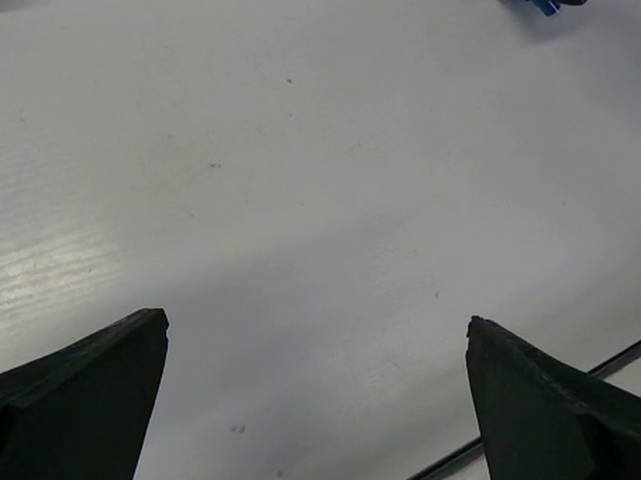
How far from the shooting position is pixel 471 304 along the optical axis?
1.329ft

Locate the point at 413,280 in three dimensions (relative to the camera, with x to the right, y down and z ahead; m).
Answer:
(0.066, 0.029, 0.388)

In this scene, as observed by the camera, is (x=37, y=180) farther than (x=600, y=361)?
No

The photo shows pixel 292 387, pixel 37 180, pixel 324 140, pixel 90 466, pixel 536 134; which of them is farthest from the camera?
pixel 536 134

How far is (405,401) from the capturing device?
37.6 centimetres

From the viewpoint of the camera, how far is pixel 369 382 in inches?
14.49

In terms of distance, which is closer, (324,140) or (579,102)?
(324,140)

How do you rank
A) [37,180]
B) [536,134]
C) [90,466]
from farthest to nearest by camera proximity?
1. [536,134]
2. [37,180]
3. [90,466]

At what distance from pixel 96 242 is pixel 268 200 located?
0.105 meters

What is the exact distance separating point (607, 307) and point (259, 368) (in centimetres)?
30.5

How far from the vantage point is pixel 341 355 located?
36.2 cm

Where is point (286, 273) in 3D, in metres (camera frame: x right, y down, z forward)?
(-0.021, 0.022, 0.354)

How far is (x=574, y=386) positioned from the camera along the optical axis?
3.59 inches

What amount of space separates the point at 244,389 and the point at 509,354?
25.1 cm

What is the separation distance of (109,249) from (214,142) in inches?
3.54

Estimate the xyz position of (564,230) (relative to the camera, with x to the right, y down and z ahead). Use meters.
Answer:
(0.200, -0.008, 0.447)

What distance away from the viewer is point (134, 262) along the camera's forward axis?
0.320m

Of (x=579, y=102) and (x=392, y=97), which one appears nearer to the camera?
(x=392, y=97)

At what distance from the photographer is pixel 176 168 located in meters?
0.335

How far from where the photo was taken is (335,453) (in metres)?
0.354

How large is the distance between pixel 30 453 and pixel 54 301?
23.8 cm

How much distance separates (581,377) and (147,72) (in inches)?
12.07

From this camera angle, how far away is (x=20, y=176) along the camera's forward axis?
302 mm
